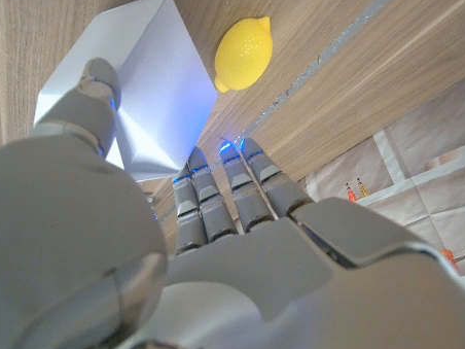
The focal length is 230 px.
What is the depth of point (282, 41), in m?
0.297
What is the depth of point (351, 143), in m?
0.512
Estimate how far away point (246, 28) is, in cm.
24.8
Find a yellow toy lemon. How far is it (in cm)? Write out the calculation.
Location: (245, 48)
Edges: (216, 54), (271, 54)
Apparent size = 271 - 216 = 55 px
True size: about 6.2 cm
Distance = focal length * true size / apparent size = 230 * 6.2 / 55 = 25.9 cm
